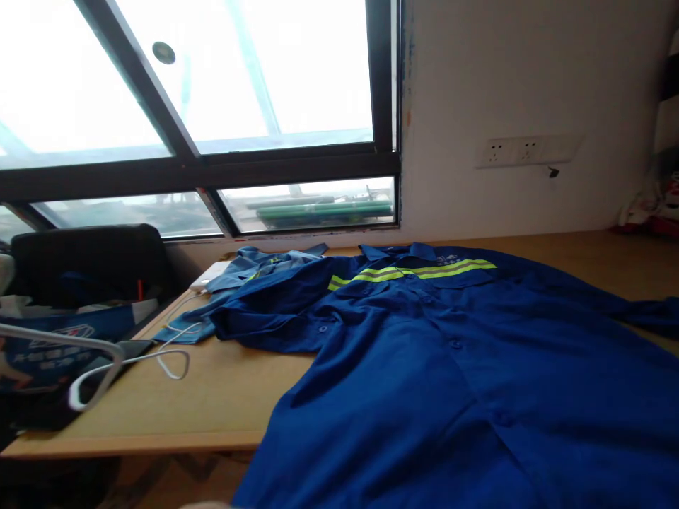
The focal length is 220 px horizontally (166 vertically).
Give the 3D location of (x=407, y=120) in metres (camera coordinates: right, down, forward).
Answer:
(0.164, -0.430, 0.509)

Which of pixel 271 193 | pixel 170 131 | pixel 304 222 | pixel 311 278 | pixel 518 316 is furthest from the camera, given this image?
pixel 271 193

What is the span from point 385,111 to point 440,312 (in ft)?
2.089

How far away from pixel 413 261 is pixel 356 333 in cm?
31.1

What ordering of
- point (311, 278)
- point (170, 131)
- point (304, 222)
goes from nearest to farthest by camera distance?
1. point (311, 278)
2. point (170, 131)
3. point (304, 222)

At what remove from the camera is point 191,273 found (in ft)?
2.724

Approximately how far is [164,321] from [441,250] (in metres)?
0.734

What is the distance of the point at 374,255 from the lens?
0.637 m

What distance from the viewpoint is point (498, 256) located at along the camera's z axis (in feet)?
1.882

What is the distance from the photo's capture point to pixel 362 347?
363 millimetres

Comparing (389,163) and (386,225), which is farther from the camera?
(386,225)

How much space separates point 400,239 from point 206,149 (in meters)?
0.663

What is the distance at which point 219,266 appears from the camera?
0.718 metres

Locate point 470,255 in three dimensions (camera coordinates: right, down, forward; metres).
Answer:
(0.377, 0.003, 0.597)

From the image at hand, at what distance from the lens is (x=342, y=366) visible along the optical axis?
1.087 feet

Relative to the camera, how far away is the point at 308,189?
4.295 ft

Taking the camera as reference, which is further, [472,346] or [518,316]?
[518,316]

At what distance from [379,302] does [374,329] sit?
3.75 inches

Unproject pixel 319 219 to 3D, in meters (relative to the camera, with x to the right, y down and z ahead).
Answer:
(-0.068, -0.166, 0.793)

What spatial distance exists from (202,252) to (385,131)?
0.771 meters

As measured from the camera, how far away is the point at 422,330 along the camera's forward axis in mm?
370

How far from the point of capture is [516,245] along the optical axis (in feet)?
2.016

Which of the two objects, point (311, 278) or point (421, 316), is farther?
point (311, 278)
